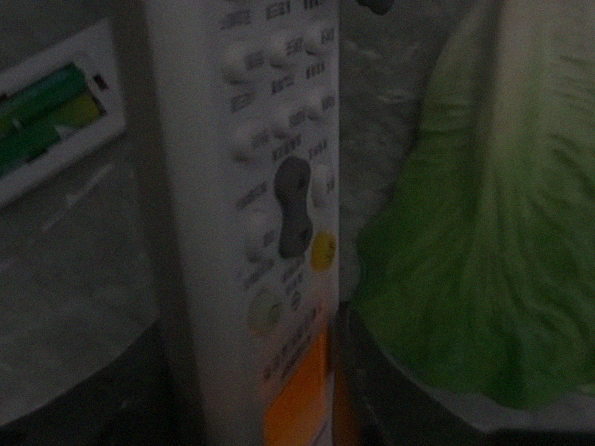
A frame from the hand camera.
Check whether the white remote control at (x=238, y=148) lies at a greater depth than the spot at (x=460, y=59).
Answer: No.
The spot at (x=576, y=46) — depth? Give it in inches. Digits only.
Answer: 9.3
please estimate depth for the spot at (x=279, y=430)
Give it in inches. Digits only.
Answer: 4.6
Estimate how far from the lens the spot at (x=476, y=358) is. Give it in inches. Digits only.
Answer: 9.4
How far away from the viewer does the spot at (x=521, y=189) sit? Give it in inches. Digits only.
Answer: 9.0
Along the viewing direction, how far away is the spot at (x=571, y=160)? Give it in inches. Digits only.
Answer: 8.9
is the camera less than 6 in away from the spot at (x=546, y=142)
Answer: No.
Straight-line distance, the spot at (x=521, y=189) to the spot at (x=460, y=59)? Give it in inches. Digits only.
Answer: 2.5
